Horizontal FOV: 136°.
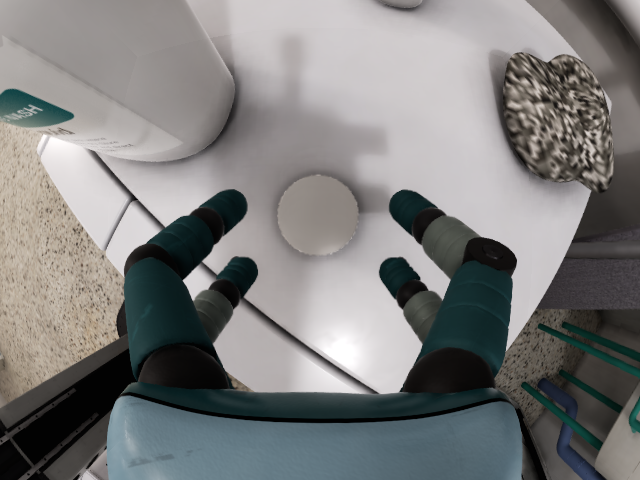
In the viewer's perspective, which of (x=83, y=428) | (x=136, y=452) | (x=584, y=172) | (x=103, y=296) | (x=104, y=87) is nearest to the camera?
(x=136, y=452)

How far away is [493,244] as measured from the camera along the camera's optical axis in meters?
0.07

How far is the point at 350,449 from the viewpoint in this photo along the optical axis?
2.6 centimetres

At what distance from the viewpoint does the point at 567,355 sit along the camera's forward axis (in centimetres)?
107.2

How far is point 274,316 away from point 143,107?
17.6 cm

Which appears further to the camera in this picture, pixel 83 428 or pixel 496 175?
pixel 83 428

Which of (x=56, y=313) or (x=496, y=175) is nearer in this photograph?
(x=496, y=175)

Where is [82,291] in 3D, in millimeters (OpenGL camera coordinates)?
(-1287, -279, -1049)

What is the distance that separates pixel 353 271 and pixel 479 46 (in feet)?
0.88

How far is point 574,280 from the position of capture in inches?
22.76

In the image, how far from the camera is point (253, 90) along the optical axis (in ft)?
0.66

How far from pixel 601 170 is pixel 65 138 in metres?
0.43

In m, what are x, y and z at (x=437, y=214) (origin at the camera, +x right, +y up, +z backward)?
(0.044, 0.009, -0.094)

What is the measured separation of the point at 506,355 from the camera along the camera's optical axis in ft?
3.50

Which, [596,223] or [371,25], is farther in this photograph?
[596,223]

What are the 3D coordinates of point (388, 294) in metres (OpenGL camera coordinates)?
(0.055, -0.044, -0.210)

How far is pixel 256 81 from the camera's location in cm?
20.2

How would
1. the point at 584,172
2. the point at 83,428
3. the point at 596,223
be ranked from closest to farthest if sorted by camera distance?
the point at 584,172 → the point at 83,428 → the point at 596,223

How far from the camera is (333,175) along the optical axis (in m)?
0.21

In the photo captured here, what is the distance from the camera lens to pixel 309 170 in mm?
206

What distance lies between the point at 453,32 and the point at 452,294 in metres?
0.29

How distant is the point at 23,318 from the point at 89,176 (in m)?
2.23

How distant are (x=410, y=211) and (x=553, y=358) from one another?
181.1 centimetres
